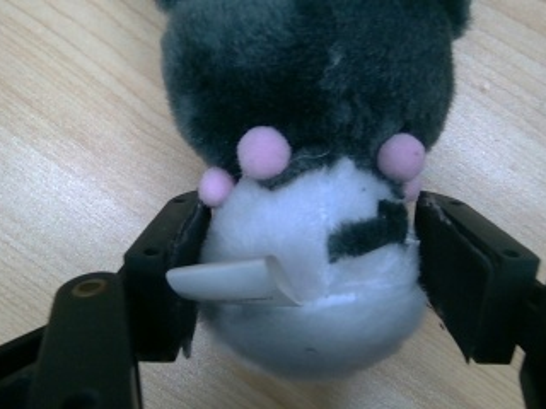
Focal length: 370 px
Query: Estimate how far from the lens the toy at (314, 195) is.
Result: 6.3 cm.
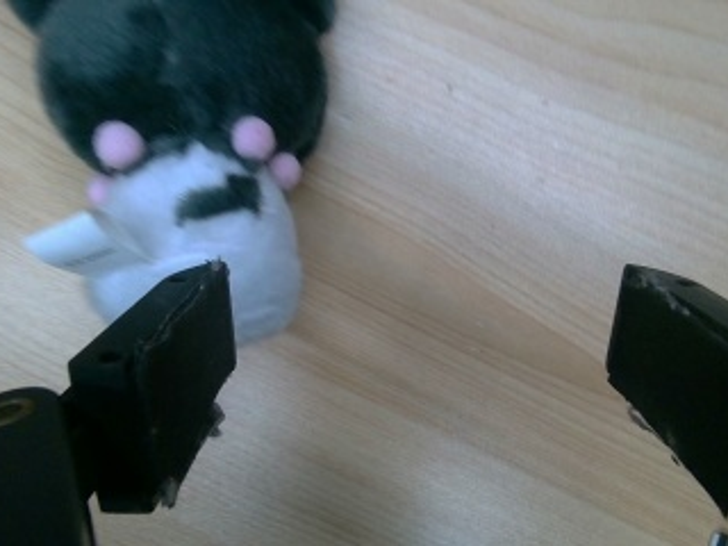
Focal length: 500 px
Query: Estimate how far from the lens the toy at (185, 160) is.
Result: 11.4 cm.
